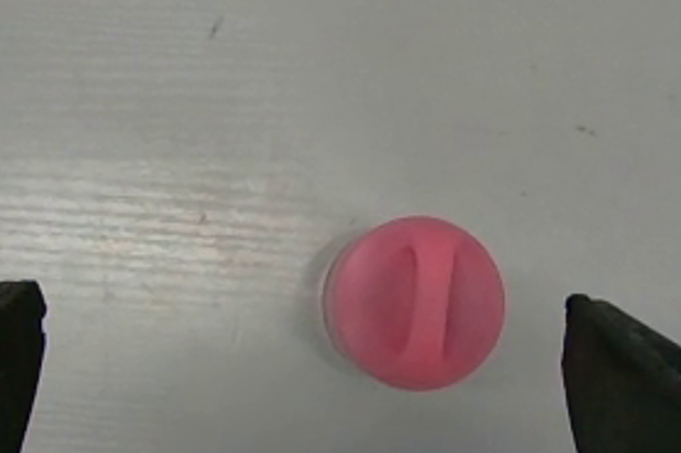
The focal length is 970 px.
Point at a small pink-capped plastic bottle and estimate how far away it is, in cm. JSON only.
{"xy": [415, 292], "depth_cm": 21.9}
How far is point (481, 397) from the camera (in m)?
0.347
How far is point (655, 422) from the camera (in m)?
0.105
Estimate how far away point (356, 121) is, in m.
0.354
